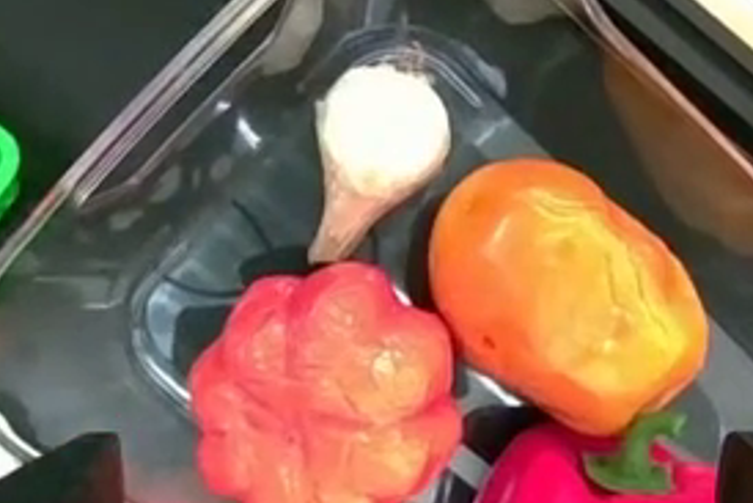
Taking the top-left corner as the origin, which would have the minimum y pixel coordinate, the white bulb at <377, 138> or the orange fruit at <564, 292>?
the white bulb
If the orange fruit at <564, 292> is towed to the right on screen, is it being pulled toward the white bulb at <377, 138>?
no
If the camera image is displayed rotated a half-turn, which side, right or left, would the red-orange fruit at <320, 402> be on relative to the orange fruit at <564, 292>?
right
